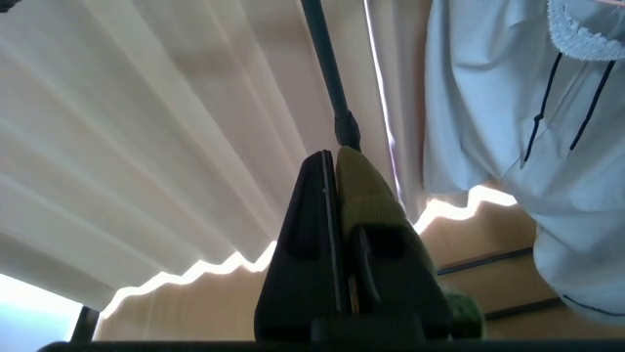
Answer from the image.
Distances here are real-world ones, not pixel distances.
**Question:** distance from the point at (x=194, y=138) to the point at (x=298, y=131)?
**Answer:** 27 centimetres

**Question:** Say the depth of the point at (x=194, y=138).
**Answer:** 83 centimetres

**Question:** What is the distance between the camera and the point at (x=31, y=111)?
**Answer:** 71 centimetres

**Question:** closest to cam between the point at (x=193, y=333) and the point at (x=305, y=90)?
**Answer:** The point at (x=305, y=90)

**Question:** Work out how far the point at (x=152, y=283) is from the camera's viewpoint.
**Answer:** 135 centimetres

**Question:** Of the point at (x=298, y=131) and the point at (x=129, y=327), which lies nearer to the camera?
**Answer:** The point at (x=298, y=131)

